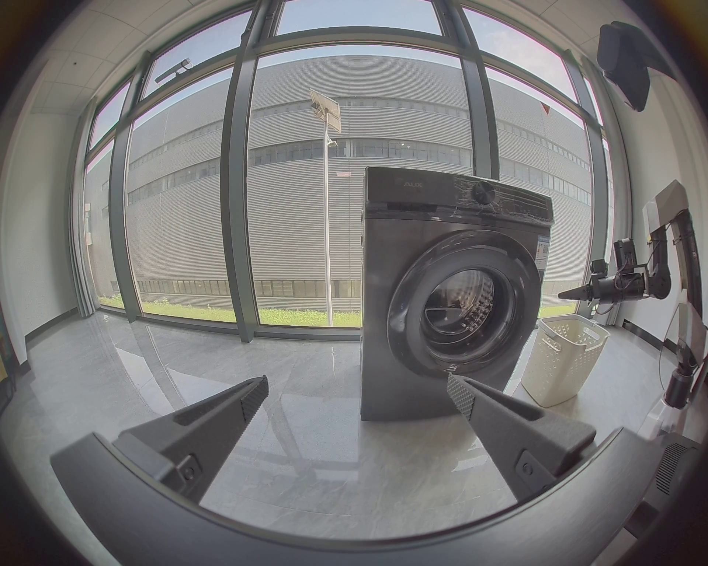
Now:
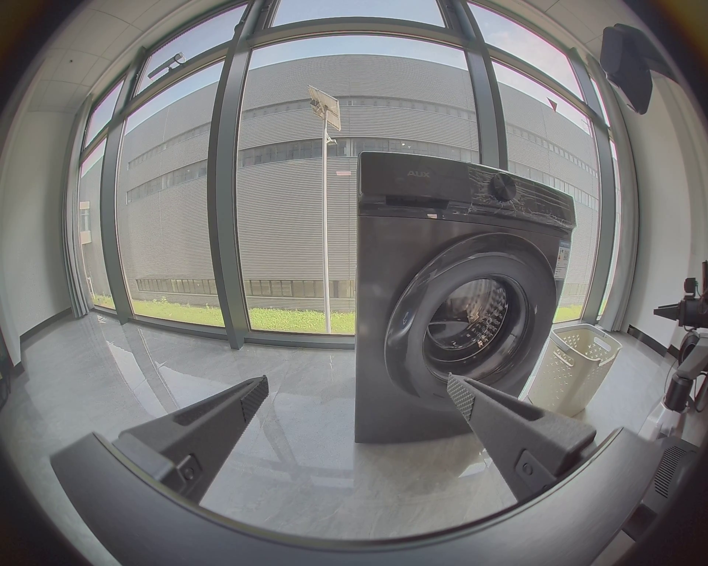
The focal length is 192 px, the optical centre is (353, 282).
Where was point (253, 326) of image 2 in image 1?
[262, 321]
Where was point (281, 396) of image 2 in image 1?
[291, 383]
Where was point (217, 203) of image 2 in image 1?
[229, 205]
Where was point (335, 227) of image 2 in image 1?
[336, 227]
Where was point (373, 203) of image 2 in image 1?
[376, 209]
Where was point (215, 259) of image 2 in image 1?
[228, 257]
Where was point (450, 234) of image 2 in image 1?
[440, 232]
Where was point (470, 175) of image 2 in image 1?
[455, 183]
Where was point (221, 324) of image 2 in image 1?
[232, 319]
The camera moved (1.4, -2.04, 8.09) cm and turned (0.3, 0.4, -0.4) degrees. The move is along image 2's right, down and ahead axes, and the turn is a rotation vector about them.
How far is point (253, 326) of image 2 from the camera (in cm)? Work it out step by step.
In image 1: (262, 321)
Lens distortion: too large to triangulate
Depth ≈ 114.8 cm
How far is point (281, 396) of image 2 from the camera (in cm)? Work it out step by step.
In image 1: (291, 383)
Lens distortion: too large to triangulate
Depth ≈ 73.0 cm
